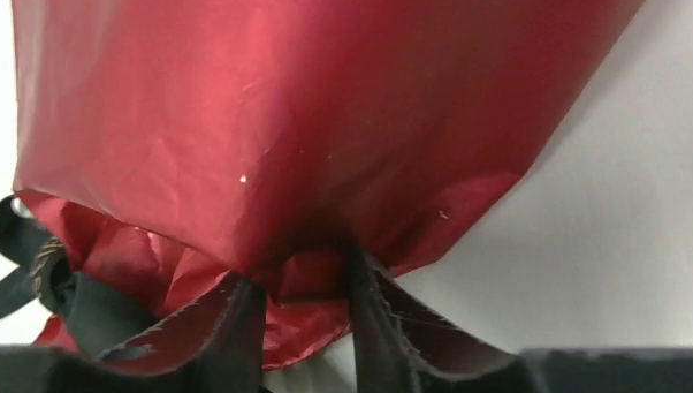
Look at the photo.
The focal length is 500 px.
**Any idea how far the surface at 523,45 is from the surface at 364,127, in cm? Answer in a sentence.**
It comes to 4 centimetres.

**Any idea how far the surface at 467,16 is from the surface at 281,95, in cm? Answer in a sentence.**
It comes to 4 centimetres.

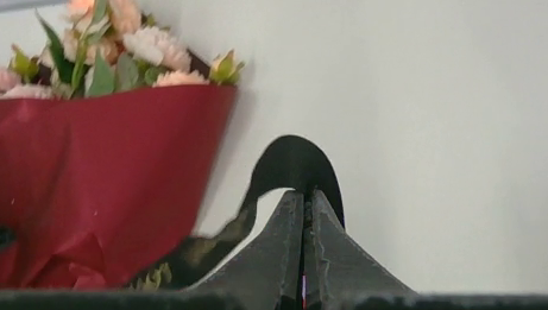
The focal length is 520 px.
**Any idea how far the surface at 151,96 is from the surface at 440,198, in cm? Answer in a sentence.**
It comes to 24 centimetres.

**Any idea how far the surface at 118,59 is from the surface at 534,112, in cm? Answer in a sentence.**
It comes to 38 centimetres.

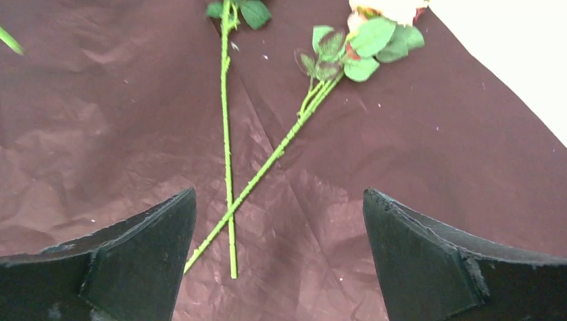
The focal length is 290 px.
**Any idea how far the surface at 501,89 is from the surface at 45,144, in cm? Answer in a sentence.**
It comes to 49 centimetres.

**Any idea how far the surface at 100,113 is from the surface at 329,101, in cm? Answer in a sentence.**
It comes to 24 centimetres.

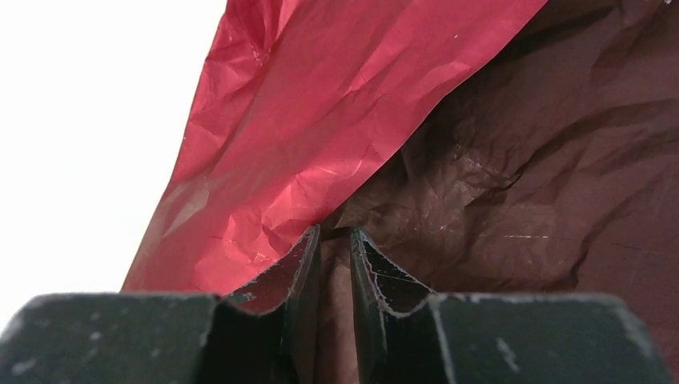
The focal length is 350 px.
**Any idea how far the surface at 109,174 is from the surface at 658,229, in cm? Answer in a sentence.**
It comes to 32 centimetres.

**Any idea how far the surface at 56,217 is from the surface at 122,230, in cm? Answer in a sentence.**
It comes to 7 centimetres.

